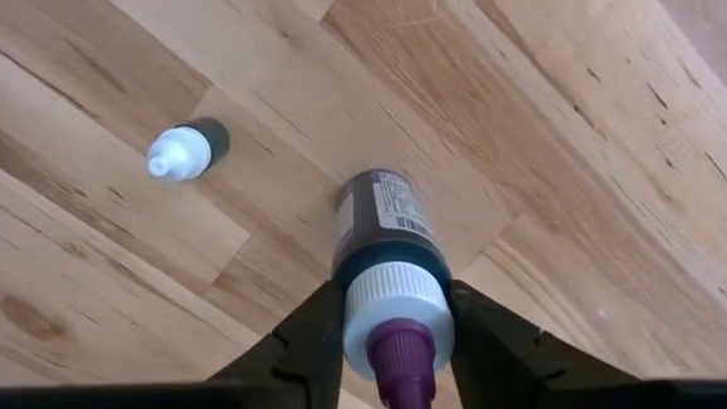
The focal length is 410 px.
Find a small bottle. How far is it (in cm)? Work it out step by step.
Location: (192, 144)
Endpoints: (177, 125), (198, 175)
Size in the image = sqrt((198 - 177)^2 + (175 - 125)^2) = 54 px
Actual size ≈ 1.9 cm
Distance = focal length * actual size / size in the image = 410 * 1.9 / 54 = 14.4 cm
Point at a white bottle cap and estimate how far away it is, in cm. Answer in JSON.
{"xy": [395, 290], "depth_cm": 9.1}
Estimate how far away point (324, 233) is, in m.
0.186
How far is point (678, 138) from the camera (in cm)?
17.3
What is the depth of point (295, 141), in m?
0.170
